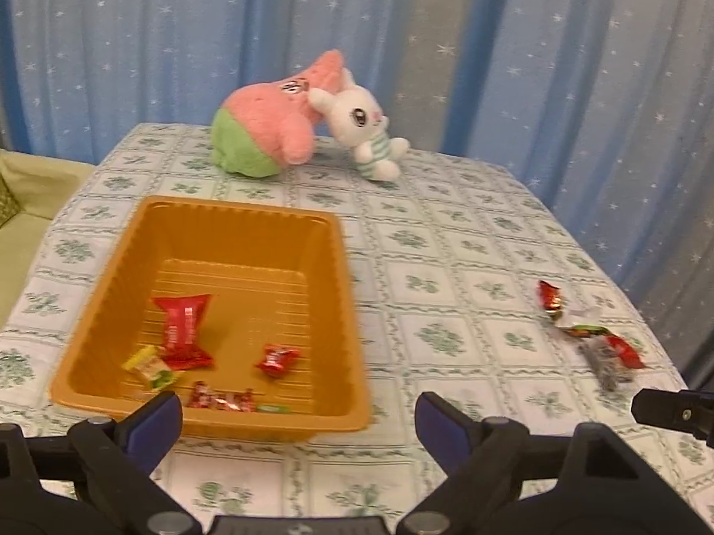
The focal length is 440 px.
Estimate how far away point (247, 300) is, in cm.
44.1
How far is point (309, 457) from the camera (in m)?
0.315
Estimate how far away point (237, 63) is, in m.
0.934
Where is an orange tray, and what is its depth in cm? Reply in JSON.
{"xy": [274, 268], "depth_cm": 48.4}
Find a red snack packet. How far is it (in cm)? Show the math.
Position in the image: (182, 353)
Edge pixels: (180, 297), (185, 369)
Apparent span = √((185 − 180)² + (369 − 297)²) = 72 px
Real span ≈ 6.1 cm
Depth = focal length × real span / apparent span = 440 × 6.1 / 72 = 37.3 cm
